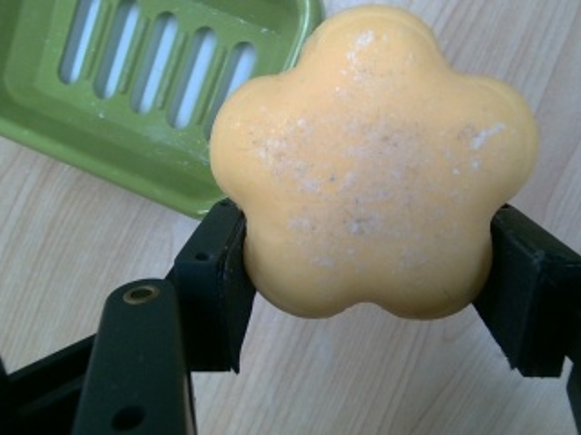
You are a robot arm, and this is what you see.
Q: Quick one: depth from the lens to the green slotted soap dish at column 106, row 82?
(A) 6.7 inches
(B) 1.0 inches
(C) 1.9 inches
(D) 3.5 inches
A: (A)
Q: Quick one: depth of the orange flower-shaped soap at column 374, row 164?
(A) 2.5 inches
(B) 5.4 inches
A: (A)
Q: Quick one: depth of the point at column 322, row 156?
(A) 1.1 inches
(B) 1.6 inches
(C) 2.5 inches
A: (C)
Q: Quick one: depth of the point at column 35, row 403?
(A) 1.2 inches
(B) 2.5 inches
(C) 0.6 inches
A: (B)
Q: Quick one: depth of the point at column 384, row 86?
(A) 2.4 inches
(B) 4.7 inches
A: (A)
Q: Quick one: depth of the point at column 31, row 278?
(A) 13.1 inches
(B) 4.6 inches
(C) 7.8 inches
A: (C)
